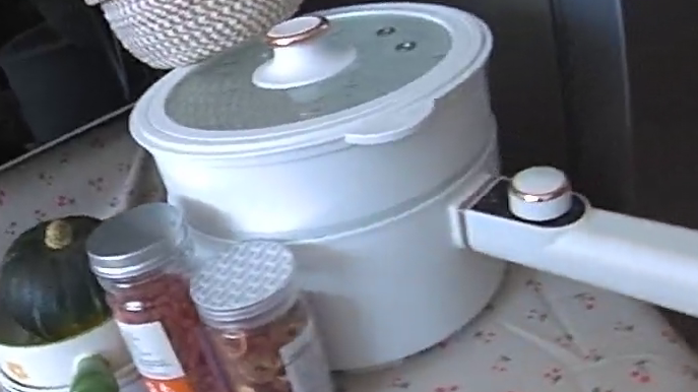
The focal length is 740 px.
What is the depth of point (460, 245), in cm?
43.5
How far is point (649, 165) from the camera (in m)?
0.605
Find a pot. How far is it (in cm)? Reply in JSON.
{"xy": [345, 135], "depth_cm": 37.4}
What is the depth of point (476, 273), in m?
0.459
